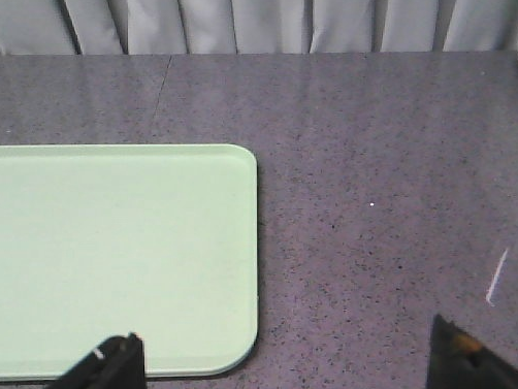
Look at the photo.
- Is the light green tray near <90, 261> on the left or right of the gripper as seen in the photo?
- From what I can see, left.
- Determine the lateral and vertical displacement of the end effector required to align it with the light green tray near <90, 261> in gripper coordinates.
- You'd move 154 mm left and 99 mm down.
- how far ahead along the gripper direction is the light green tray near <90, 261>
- About 281 mm along the axis.
